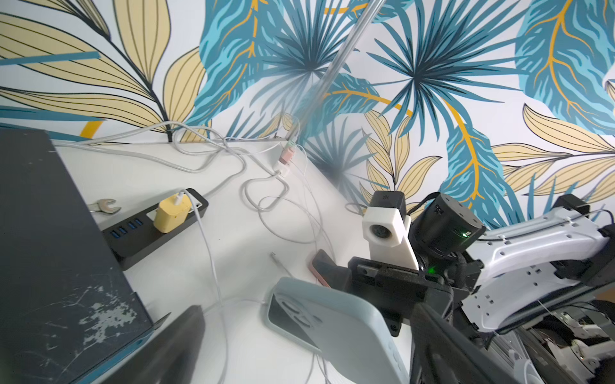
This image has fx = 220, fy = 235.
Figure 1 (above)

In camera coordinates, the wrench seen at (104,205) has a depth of 318 millimeters.
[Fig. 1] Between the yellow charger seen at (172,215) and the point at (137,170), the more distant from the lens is the point at (137,170).
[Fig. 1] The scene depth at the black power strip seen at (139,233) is 300 millimeters.
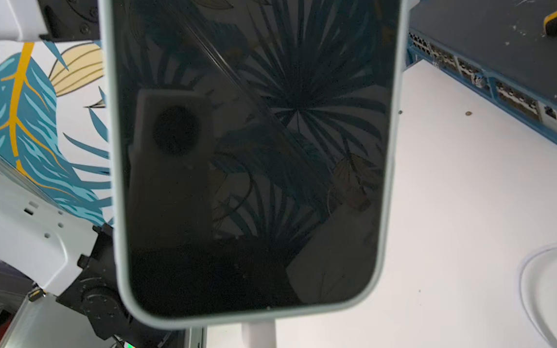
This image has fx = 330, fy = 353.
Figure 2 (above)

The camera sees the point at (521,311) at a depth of 232 millimeters.
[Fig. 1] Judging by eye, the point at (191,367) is 85 millimeters from the camera.
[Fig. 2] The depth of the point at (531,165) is 308 millimeters.
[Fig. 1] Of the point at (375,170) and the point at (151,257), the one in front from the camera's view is the point at (151,257).
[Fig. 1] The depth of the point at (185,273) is 331 millimeters.
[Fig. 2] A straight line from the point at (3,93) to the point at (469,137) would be 695 millimeters long.
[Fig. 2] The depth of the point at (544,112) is 309 millimeters.
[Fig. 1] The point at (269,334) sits 344 millimeters from the camera.
